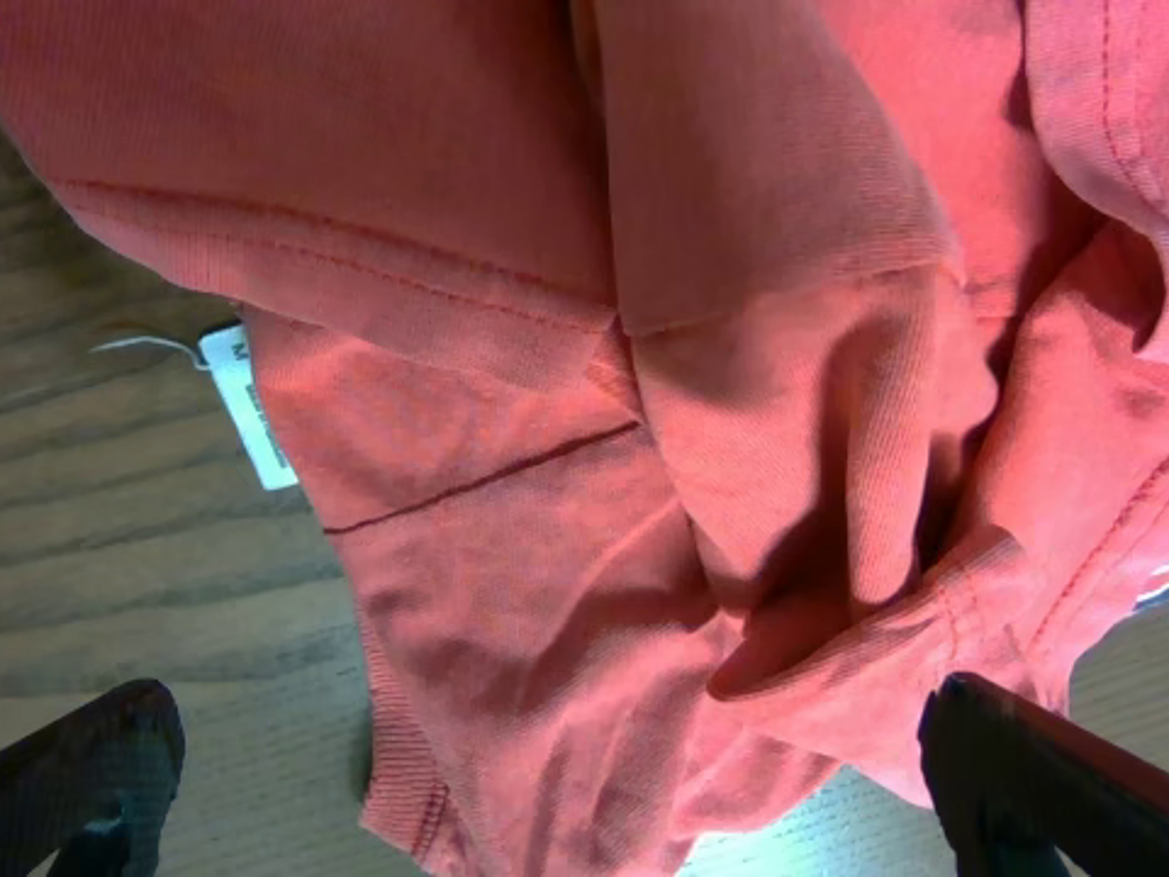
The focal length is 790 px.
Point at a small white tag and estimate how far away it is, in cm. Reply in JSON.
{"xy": [225, 352], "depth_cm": 14.7}
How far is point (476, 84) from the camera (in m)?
0.116
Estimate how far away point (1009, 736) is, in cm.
7.8
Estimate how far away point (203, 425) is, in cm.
15.1
